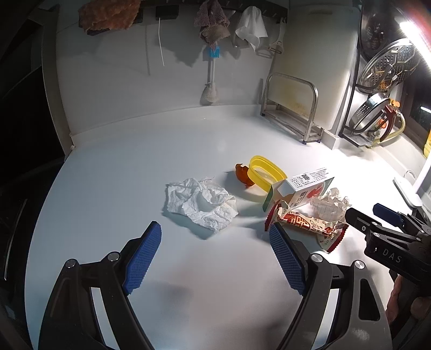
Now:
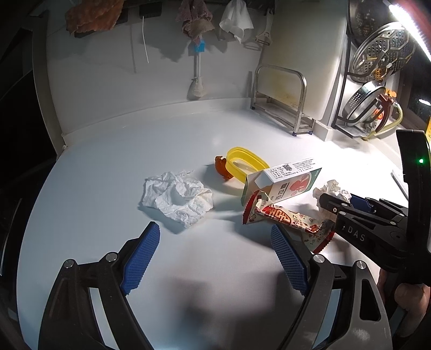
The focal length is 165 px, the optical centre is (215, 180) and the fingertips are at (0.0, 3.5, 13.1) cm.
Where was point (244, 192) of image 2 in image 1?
[268, 200]
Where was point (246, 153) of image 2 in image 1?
[265, 161]
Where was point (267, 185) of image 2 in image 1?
[290, 193]
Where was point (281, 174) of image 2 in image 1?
[301, 183]
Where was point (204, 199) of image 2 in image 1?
[229, 206]
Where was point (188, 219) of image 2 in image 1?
[217, 226]
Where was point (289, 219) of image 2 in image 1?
[308, 224]
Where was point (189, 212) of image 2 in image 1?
[217, 218]
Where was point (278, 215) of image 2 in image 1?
[299, 222]
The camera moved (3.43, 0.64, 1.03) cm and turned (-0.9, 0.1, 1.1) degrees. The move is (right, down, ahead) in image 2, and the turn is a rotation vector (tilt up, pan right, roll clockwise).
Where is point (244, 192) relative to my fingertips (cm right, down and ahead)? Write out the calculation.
Same point in image 1: (268, 200)
Lens distortion: small
Without the rotation = (268, 200) rotated by (0.9, -0.1, -1.1) degrees = (268, 196)
Shift in x = 268 − 244 = 24 px
Pixels from centre = 268 − 215 = 53 px
Depth = (focal length × move right − pixels from centre × move ahead) ÷ shift = (165 × 3.43 − 53 × 1.03) ÷ 24 = (565.95 − 54.59) ÷ 24 = 511.36 ÷ 24 = 21.3 cm
Right of the camera = (x − centre x) × depth ÷ focal length = (244 − 215) × 21.3 ÷ 165 = 3.7 cm
Down from the camera = (y − centre y) × depth ÷ focal length = (192 − 180) × 21.3 ÷ 165 = 1.5 cm
From the fingertips = (right, down, depth) − fingertips = (3.7, 1.5, 21.3) − (0.0, 3.5, 13.1) = (3.7, -2.0, 8.2) cm
Between the fingers? no
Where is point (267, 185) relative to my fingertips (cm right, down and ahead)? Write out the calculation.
Same point in image 1: (290, 193)
Lens distortion: too large to triangulate
Estimated depth ≈ 18.6 cm
Right of the camera ≈ 6.1 cm
Down from the camera ≈ 0.5 cm
From the fingertips = (right, down, depth) − fingertips = (6.1, 0.5, 18.6) − (0.0, 3.5, 13.1) = (6.1, -3.0, 5.5) cm
Between the fingers? no
